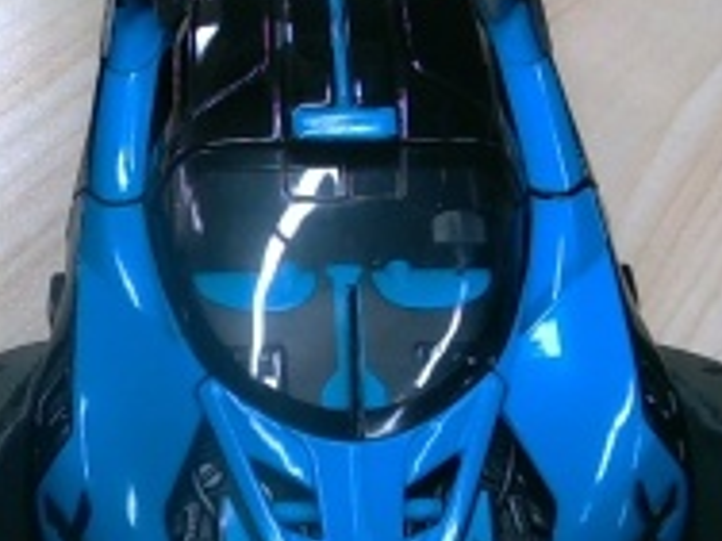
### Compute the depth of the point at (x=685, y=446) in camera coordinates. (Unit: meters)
Around 0.080 meters.

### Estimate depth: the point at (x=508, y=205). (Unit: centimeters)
Around 8.7 centimeters.

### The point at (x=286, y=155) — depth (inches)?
About 3.3 inches.

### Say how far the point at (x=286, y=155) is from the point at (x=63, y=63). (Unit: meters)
Roughly 0.081 meters.

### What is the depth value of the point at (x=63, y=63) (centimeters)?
The depth is 14.5 centimeters.

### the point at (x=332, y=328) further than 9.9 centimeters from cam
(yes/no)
no

